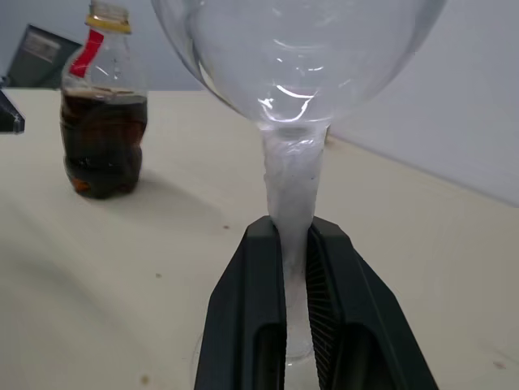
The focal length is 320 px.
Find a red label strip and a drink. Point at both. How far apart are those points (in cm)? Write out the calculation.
Red label strip: at (79, 65), depth ≈ 25.0 cm
Drink: at (103, 121), depth ≈ 25.6 cm
Gap across the image ≈ 4.7 cm
Depth gap = 25.6 - 25.0 = 0.6 cm
Straight-line distance = √(gap across the image² + depth gap²) = √(4.7² + 0.6²) = 4.7 cm
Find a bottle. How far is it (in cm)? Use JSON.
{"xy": [103, 85], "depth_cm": 25.3}
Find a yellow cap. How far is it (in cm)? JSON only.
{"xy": [107, 16], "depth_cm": 25.1}
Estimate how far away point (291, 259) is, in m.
0.088
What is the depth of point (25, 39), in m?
0.818
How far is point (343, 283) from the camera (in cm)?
6.6
